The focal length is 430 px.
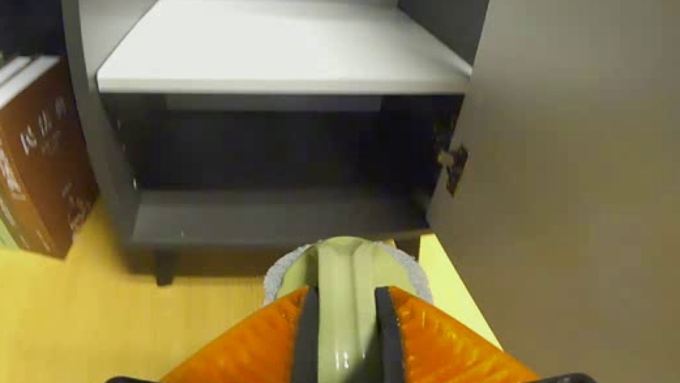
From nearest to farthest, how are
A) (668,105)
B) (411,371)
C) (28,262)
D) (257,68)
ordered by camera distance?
1. (411,371)
2. (668,105)
3. (257,68)
4. (28,262)

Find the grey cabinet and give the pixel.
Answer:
[285,42]

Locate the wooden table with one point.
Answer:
[37, 339]

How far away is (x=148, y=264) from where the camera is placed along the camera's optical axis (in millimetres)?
515

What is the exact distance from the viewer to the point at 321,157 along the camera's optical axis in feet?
1.771

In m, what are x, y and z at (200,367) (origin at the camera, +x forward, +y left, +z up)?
(0.097, 0.035, -0.055)

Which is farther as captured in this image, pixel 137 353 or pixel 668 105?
pixel 137 353

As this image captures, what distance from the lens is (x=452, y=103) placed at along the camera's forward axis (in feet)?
1.349

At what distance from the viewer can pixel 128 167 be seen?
1.309 feet

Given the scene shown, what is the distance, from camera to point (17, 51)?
1.905 ft

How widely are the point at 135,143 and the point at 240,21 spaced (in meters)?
0.200

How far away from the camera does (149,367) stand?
0.406m

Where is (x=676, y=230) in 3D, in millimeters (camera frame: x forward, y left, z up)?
(178, -185, -40)

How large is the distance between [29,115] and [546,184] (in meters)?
0.523

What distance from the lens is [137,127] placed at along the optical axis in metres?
0.429

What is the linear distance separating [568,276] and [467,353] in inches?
8.25

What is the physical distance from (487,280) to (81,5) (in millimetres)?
428

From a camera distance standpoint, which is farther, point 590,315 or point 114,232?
point 114,232

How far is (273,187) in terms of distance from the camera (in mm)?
488
